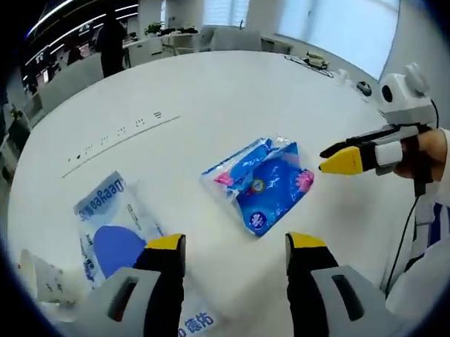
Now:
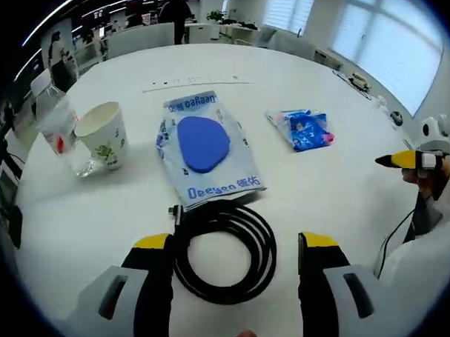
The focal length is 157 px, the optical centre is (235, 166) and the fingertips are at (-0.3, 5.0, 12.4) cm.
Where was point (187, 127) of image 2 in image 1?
[104, 247]
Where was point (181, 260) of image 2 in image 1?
out of view
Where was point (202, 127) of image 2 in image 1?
[119, 243]
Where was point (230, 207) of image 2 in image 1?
out of view
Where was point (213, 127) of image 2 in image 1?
[131, 239]
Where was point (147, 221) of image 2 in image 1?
out of view
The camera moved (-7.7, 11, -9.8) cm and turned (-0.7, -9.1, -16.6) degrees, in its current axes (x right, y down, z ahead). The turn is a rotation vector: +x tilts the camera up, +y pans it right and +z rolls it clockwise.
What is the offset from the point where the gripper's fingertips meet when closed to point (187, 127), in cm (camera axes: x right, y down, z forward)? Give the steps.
In image 1: (104, 247)
Lens distortion: too large to triangulate
Depth by eye ≈ 23.3 cm
Right of the camera ≈ -7.5 cm
Down from the camera ≈ -6.0 cm
Offset = (right, down, depth) - fingertips = (-7.5, -6.0, 23.3) - (-0.3, 5.0, 12.4) = (-7.2, -11.0, 10.9) cm
If I closed now, would that point be between the fingertips? no
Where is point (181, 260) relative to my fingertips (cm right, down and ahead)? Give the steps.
In image 1: out of view, so can't triangulate
Depth by eye ≈ 12.6 cm
Right of the camera ≈ -5.3 cm
Down from the camera ≈ 9.1 cm
Offset = (right, down, depth) - fingertips = (-5.3, 9.1, 12.6) - (-0.3, 5.0, 12.4) = (-5.0, 4.1, 0.2) cm
If I closed now, would that point be between the fingertips? no
